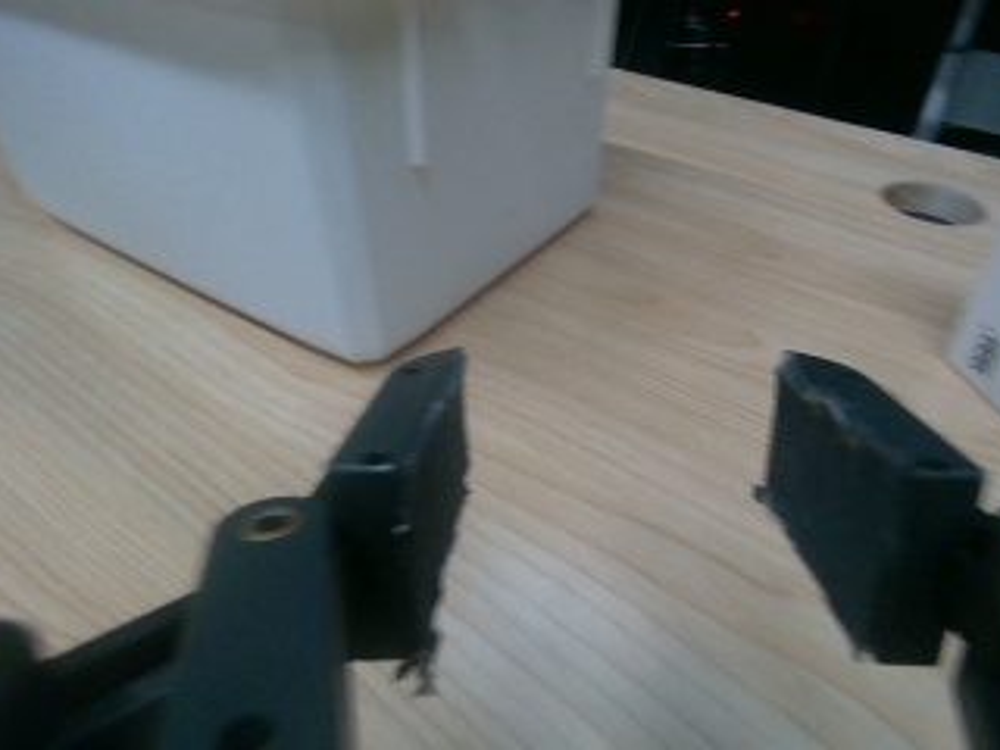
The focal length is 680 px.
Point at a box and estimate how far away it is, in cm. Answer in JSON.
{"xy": [326, 151], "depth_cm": 17.6}
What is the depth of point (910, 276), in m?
0.287
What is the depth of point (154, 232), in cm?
24.6
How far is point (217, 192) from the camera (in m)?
0.207
